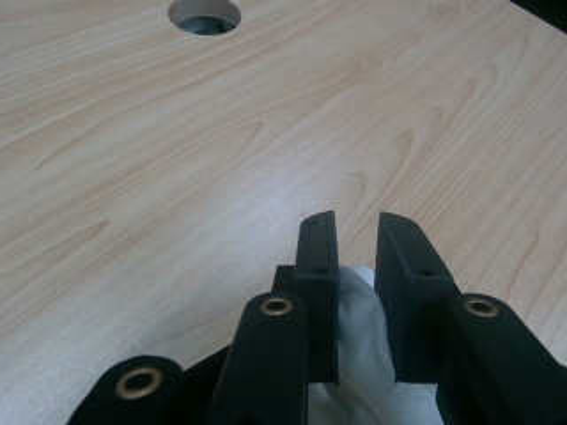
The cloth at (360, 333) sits 90 millimetres from the camera.
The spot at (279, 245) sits 186 millimetres from the camera.
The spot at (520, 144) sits 239 millimetres from the camera.
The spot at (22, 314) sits 161 millimetres from the camera.
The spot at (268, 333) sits 63 millimetres from the camera.
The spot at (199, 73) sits 245 millimetres from the camera.
